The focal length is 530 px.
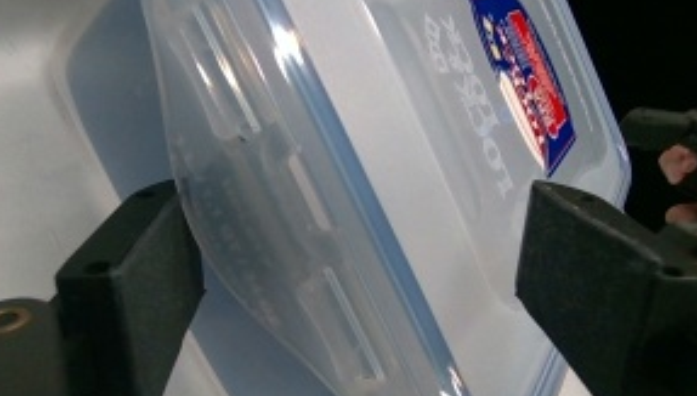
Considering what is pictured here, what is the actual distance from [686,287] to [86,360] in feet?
0.263

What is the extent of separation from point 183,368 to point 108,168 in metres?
0.050

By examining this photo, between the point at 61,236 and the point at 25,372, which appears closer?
the point at 25,372

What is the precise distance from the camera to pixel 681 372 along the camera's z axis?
74 millimetres

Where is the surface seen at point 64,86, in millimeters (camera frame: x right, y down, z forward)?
(-66, -26, 121)

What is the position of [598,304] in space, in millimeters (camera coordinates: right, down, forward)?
(39, 17, 84)

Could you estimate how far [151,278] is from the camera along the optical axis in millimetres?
74

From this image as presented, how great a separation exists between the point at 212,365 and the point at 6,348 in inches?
2.81

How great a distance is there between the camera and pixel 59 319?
0.215 feet

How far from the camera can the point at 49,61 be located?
12.2 centimetres

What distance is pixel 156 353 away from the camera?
2.92 inches

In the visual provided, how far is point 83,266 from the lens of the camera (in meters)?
0.067

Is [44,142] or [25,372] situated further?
[44,142]

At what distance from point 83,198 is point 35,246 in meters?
0.016

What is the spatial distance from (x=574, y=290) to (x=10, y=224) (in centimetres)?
10.8

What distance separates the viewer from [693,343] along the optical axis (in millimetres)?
73

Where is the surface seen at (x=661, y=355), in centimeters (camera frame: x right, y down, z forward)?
(4.4, 2.2, 7.5)

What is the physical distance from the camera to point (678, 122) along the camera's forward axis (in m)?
0.326

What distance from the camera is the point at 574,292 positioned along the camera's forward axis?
0.091 m

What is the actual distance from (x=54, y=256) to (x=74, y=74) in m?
0.042
